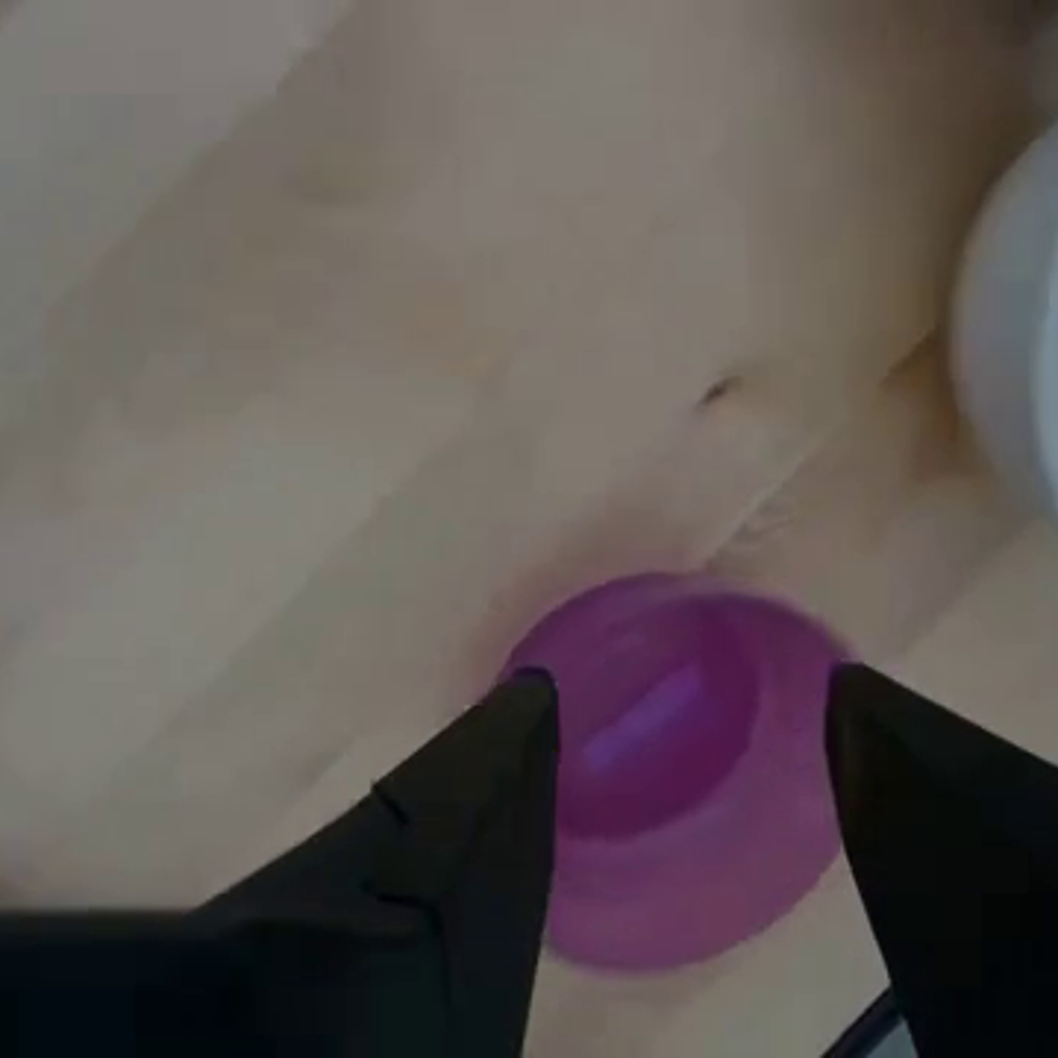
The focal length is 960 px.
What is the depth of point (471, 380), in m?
0.247
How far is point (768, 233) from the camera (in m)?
0.262
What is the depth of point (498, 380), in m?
0.249
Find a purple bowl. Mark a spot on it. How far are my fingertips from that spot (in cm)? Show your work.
Where the fingertips would meet: at (700, 704), depth: about 11.0 cm
Purple bowl: at (665, 809), depth: about 30.3 cm
Forward = object depth - fingertip depth = 30.3 - 11.0 = 19.3 cm
Right of the fingertips: about 0.7 cm
Down from the fingertips: about 6.8 cm
Straight-line distance = sqrt(forward^2 + right^2 + down^2) = sqrt(19.3^2 + 0.7^2 + 6.8^2) = 20.5 cm
